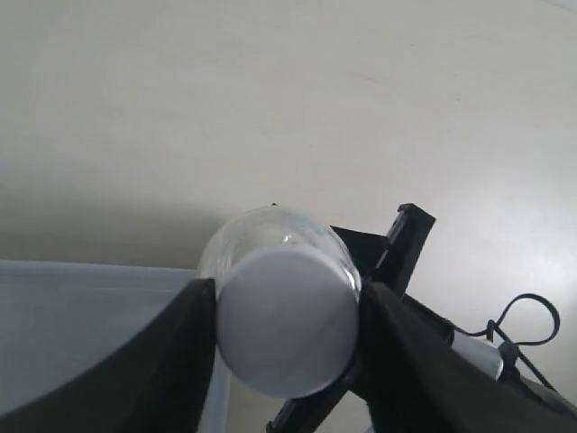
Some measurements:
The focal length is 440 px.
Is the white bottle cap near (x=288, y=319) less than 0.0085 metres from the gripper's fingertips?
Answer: no
